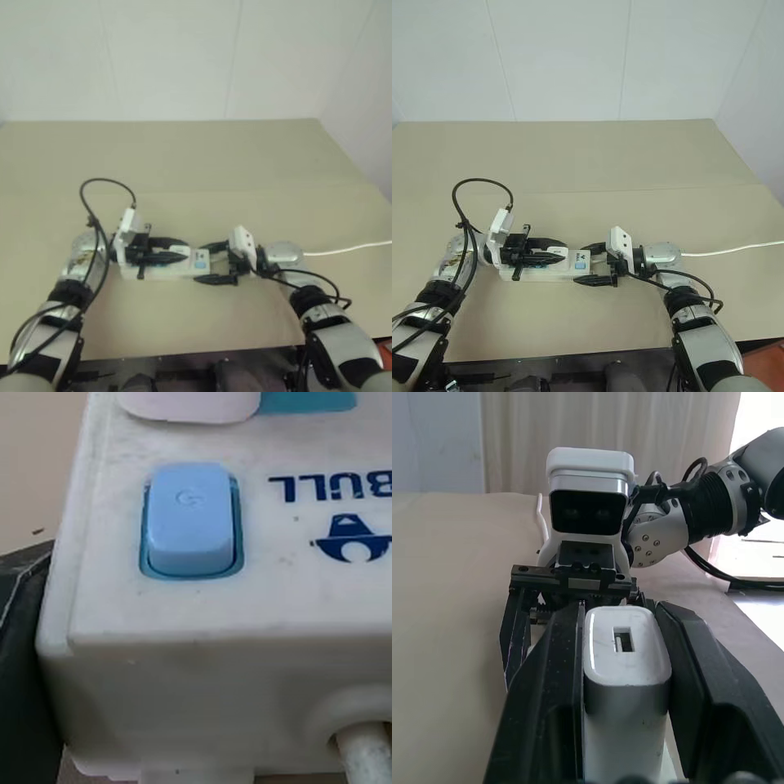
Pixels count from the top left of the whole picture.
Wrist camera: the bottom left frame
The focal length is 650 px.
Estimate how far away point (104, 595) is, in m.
0.073
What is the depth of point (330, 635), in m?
0.070
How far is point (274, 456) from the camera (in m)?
0.091
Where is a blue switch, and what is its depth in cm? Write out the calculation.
Position in the image: (186, 518)
Endpoints: (143, 520), (239, 520)
Size in pixels = 239 - 143 = 96 px
Physical size ≈ 1.2 cm
Distance = focal length · physical size / size in pixels = 650 · 1.2 / 96 = 8.1 cm
